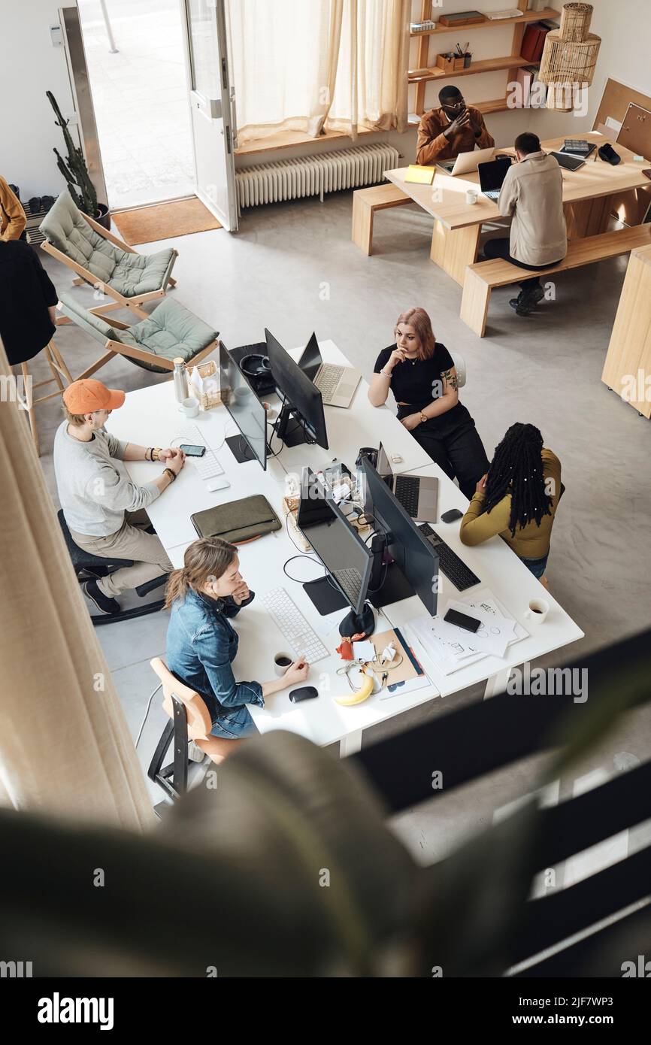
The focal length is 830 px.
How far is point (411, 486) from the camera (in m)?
3.928
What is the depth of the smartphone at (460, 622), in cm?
333.0
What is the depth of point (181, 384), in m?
4.320
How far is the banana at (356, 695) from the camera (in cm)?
305.9
